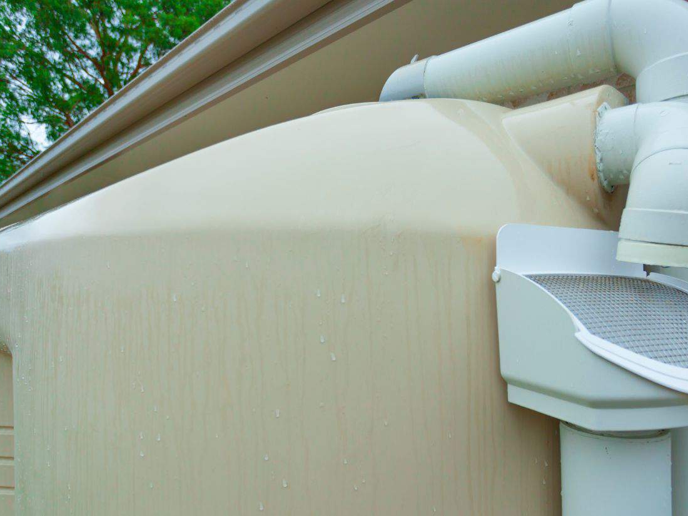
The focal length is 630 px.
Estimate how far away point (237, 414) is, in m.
0.603
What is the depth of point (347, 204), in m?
0.620
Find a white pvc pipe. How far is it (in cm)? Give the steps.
Location: (665, 181)
Edge pixels: (649, 103), (685, 266)
Size in pixels = √((685 − 649)² + (266 − 103)²) = 167 px
Real size ≈ 15.4 cm
Depth = focal length × real size / size in pixels = 630 × 15.4 / 167 = 58.1 cm
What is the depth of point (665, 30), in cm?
69.9
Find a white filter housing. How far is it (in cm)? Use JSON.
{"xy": [612, 334], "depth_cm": 54.1}
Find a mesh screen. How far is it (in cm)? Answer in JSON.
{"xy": [645, 317], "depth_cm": 57.9}
